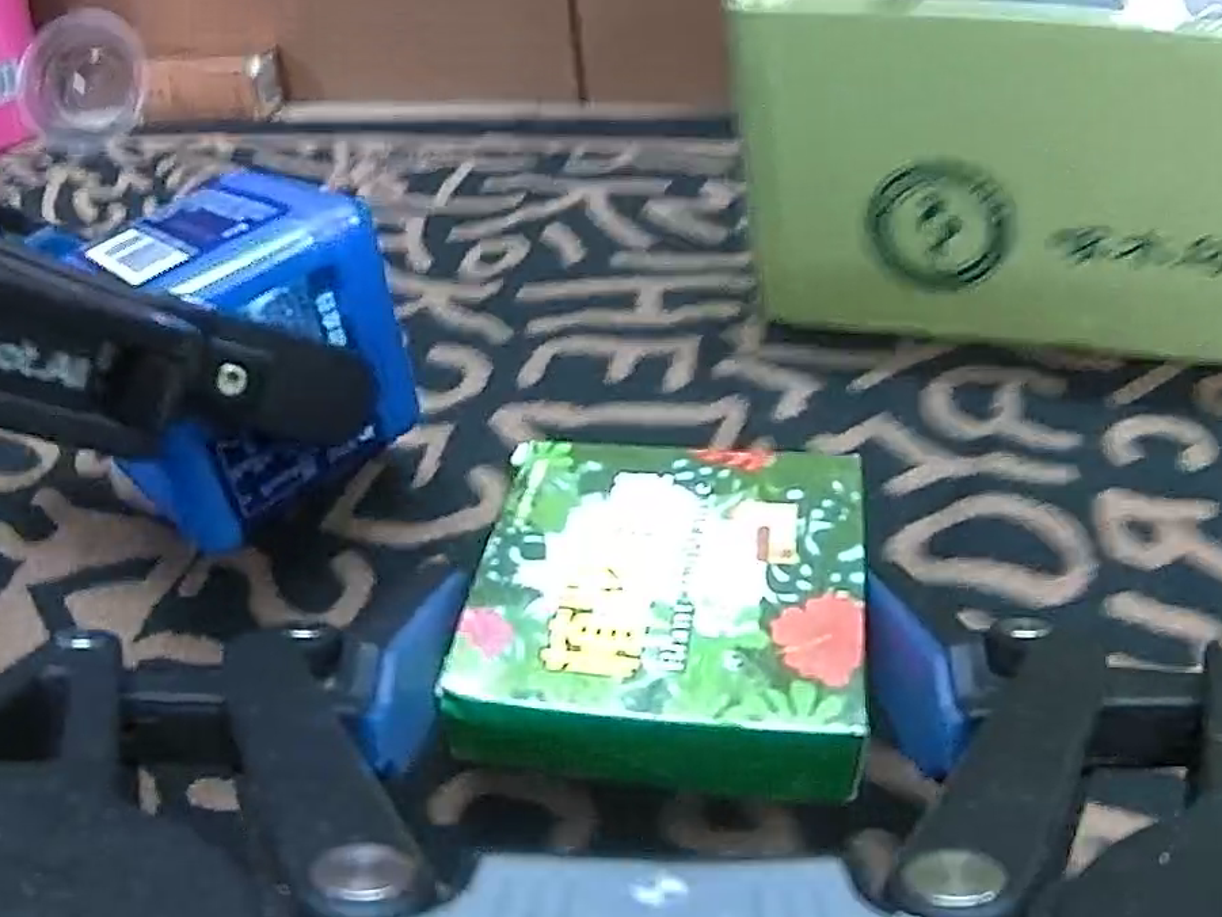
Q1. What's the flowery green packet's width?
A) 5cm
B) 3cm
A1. A) 5cm

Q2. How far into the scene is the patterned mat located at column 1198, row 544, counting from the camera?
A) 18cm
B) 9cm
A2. A) 18cm

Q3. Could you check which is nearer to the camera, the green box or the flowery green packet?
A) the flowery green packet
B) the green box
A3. A) the flowery green packet

